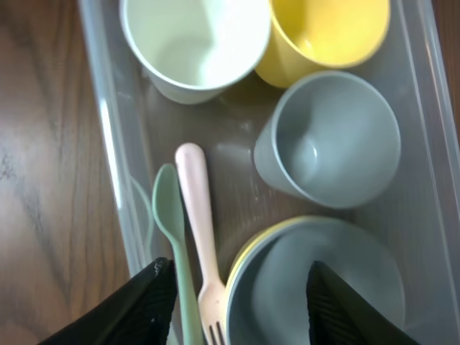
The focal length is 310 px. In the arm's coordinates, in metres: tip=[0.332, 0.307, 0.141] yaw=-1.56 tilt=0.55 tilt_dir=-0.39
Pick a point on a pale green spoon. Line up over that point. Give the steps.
Pale green spoon: pixel (167, 204)
Going straight down, the gripper lands at: (194, 232)
Error right in the picture ≈ -0.020 m
Error up in the picture ≈ 0.020 m
Picture right, in the arm's axes = (cos(yaw), sin(yaw)) = (cos(-1.56), sin(-1.56)) = (0.011, -1.000)
Picture up, in the arm's axes = (-sin(yaw), cos(yaw)) = (1.000, 0.011)
Move = error right · picture right + error up · picture up = -0.020 · (0.011, -1.000) + 0.020 · (1.000, 0.011) = (0.020, 0.020) m
Target = tip + move = (0.332, 0.307) + (0.020, 0.020) = (0.352, 0.327) m
Distance to move = √(0.020² + 0.020²) = 0.028 m
Lined up to begin with (within 0.02 m)? 0.028 ≥ 0.02, so no
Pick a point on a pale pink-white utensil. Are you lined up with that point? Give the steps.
Pale pink-white utensil: pixel (190, 159)
Going straight down, the gripper lands at: (194, 232)
Error right in the picture ≈ -0.004 m
Error up in the picture ≈ 0.054 m
Picture right, in the arm's axes = (cos(yaw), sin(yaw)) = (cos(-1.56), sin(-1.56)) = (0.011, -1.000)
Picture up, in the arm's axes = (-sin(yaw), cos(yaw)) = (1.000, 0.011)
Move = error right · picture right + error up · picture up = -0.004 · (0.011, -1.000) + 0.054 · (1.000, 0.011) = (0.054, 0.005) m
Target = tip + move = (0.332, 0.307) + (0.054, 0.005) = (0.386, 0.312) m
Distance to move = √(0.054² + 0.005²) = 0.054 m
Lined up (within 0.02 m)? 0.054 ≥ 0.02, so no
